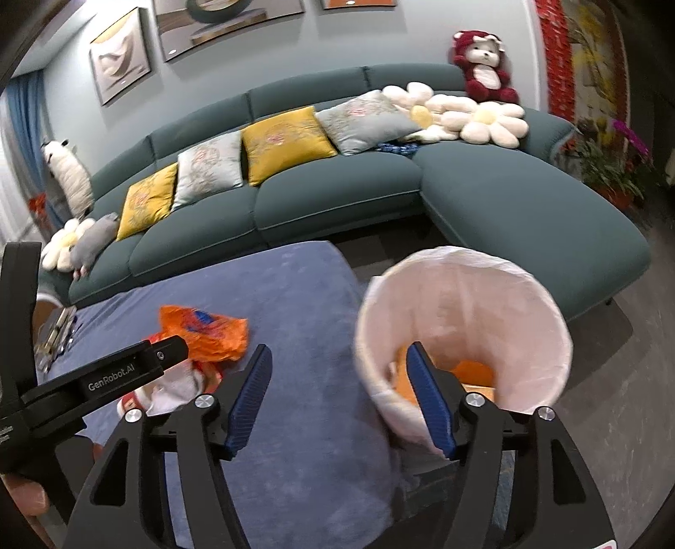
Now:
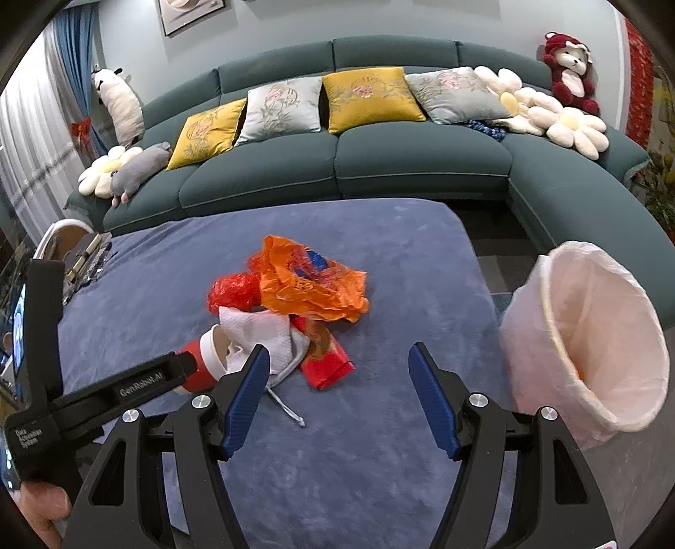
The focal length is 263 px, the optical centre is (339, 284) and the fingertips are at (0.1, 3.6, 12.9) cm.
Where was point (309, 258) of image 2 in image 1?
[196, 316]
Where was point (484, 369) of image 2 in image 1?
[339, 386]
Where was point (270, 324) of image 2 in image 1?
[178, 369]
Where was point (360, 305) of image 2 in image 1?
[237, 346]
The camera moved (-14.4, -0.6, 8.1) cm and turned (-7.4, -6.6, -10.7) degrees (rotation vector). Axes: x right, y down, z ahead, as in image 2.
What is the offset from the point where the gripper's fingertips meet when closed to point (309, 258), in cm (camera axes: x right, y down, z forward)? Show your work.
Same point in image 1: (196, 316)
Lens distortion: too large to triangulate
Depth ≈ 30.3 cm
Right of the camera = (x - centre x) · depth / focal length = (309 - 339) · 30.3 / 263 = -3.5 cm
Down from the camera = (y - centre y) · depth / focal length = (258 - 284) · 30.3 / 263 = -3.0 cm
From the fingertips = (right, down, depth) - fingertips = (-3.5, -3.0, 30.3) - (0.1, 3.6, 12.9) = (-3.6, -6.6, 17.4) cm
If I closed now, would that point be between the fingertips? no
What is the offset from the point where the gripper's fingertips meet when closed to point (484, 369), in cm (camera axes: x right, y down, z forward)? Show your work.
Same point in image 1: (339, 386)
Lens distortion: too large to triangulate
Depth ≈ 25.0 cm
Right of the camera ≈ 16.3 cm
Down from the camera ≈ 9.6 cm
From the fingertips = (right, down, depth) - fingertips = (16.3, 9.6, 25.0) - (0.1, 3.6, 12.9) = (16.2, 6.0, 12.1) cm
If I closed now, would that point be between the fingertips? no
